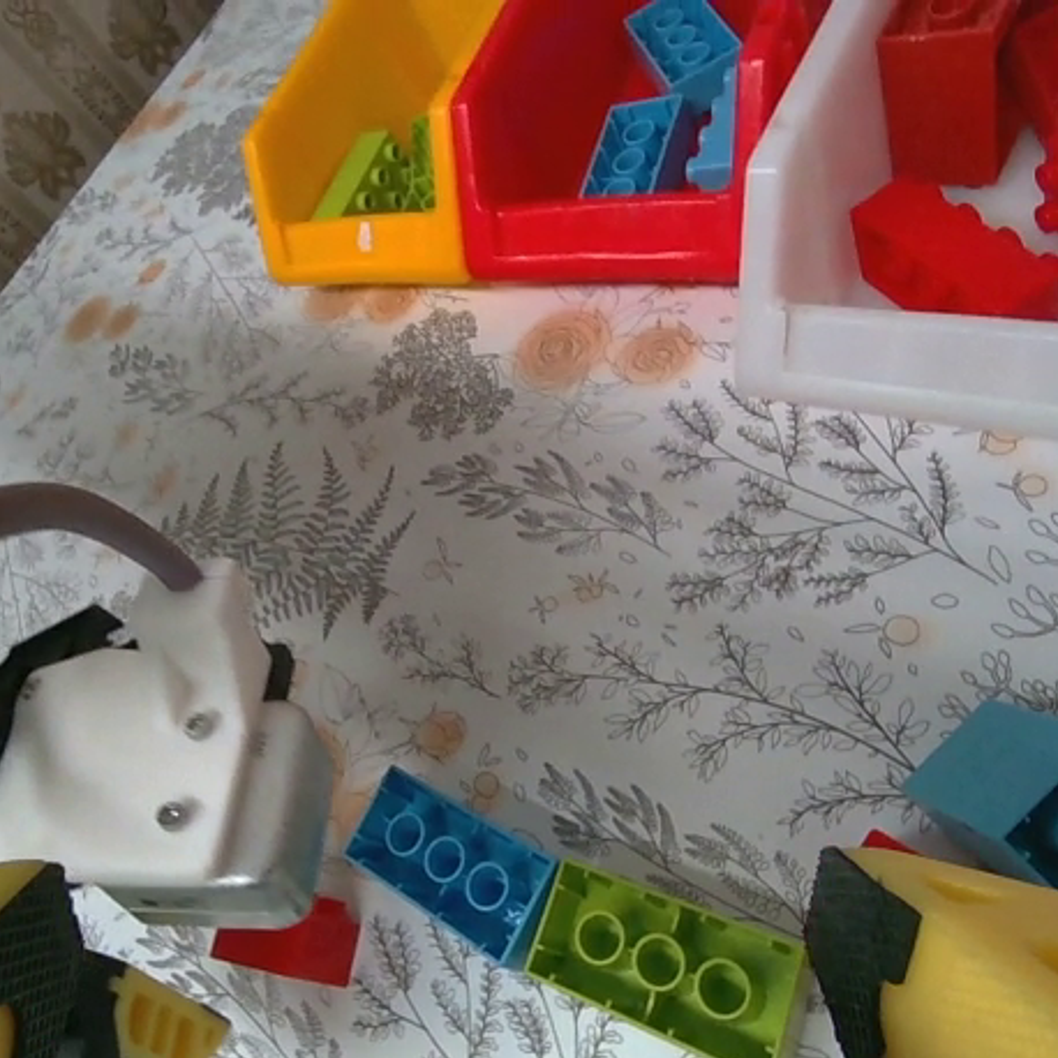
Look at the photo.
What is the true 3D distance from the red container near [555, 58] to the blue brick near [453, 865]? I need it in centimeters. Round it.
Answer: Approx. 32 centimeters.
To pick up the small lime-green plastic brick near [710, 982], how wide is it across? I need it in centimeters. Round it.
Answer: Approx. 3 centimeters.
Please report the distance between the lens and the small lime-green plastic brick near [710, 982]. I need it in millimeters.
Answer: Approx. 214 millimeters.
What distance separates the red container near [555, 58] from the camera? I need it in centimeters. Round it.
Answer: Approx. 37 centimeters.
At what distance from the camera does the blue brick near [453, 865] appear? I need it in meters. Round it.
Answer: Approx. 0.26 meters.
